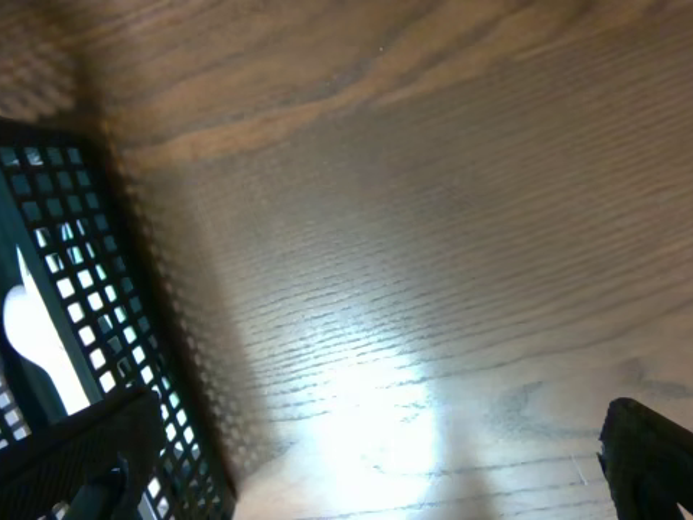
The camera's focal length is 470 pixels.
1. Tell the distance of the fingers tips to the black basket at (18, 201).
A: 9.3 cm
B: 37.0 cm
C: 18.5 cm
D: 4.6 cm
C: 18.5 cm
